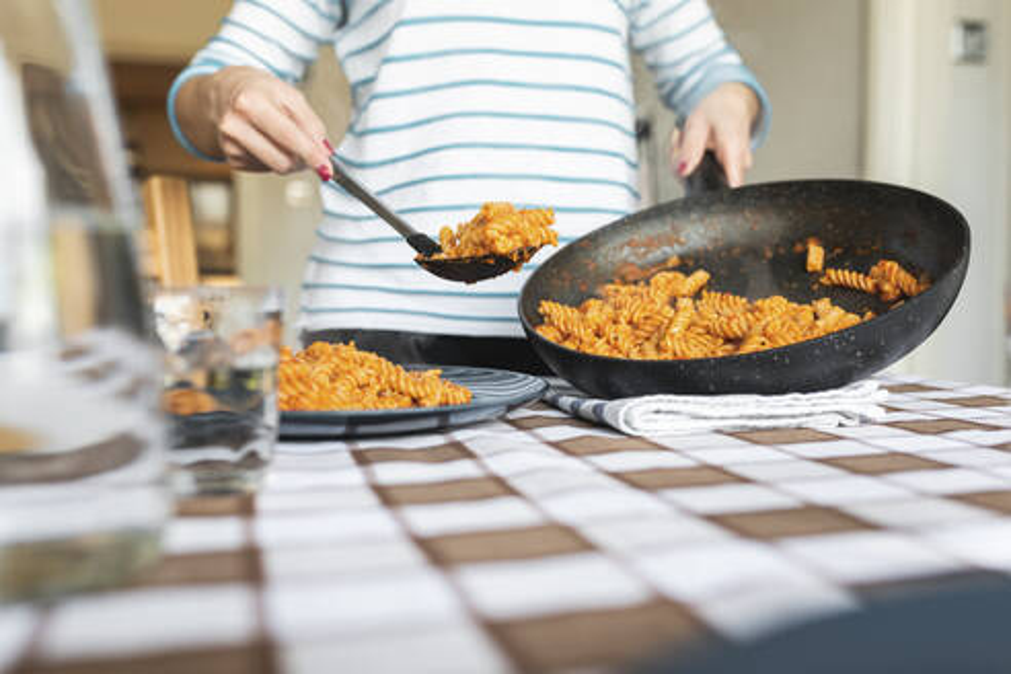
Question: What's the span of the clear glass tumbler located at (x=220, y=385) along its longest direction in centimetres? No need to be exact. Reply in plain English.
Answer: Estimated 10 centimetres.

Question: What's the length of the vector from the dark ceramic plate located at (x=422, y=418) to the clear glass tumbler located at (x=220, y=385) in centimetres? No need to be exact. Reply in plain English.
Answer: My estimate is 14 centimetres.

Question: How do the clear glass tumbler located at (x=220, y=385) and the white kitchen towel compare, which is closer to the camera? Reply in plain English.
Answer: Pretty sure it's the clear glass tumbler.

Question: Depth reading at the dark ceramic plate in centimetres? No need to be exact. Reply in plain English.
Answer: It's about 70 centimetres away.

